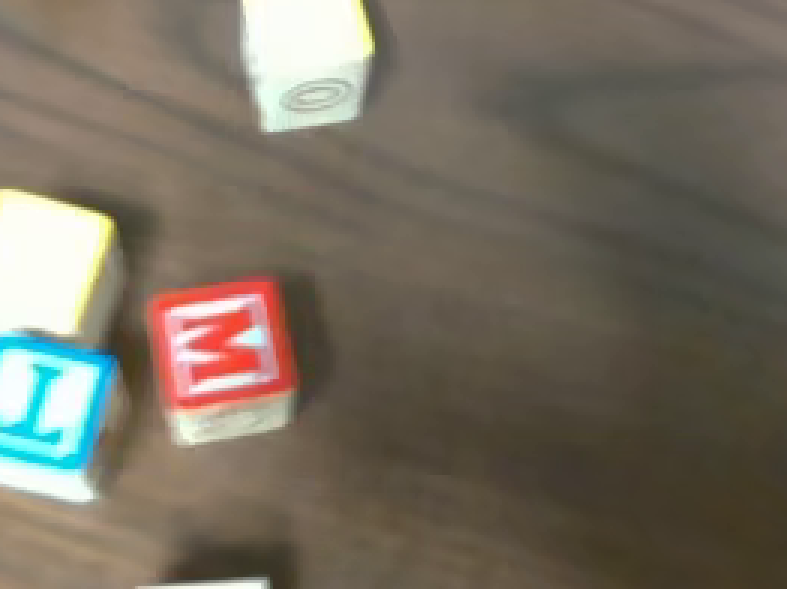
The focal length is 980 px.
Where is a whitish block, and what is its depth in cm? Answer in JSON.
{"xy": [37, 274], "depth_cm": 23.5}
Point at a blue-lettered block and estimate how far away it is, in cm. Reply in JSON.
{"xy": [46, 389], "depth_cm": 22.7}
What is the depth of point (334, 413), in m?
0.262
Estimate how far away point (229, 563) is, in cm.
24.9
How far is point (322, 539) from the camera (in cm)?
25.2
